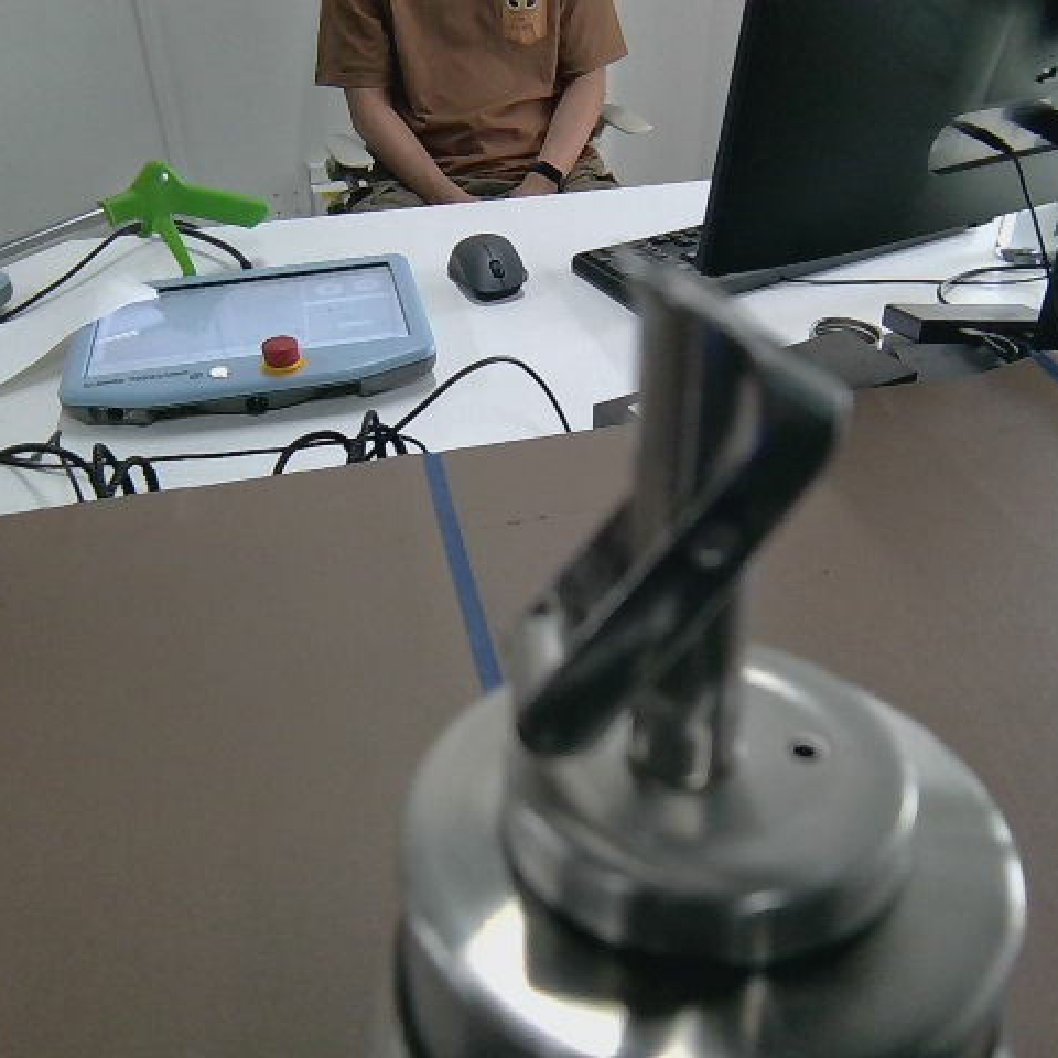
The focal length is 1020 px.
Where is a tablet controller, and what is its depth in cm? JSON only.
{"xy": [252, 331], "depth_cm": 87.5}
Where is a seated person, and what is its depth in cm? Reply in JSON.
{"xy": [472, 91], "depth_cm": 177.5}
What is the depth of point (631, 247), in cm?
104.7
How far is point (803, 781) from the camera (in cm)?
16.4
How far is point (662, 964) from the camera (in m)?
0.149
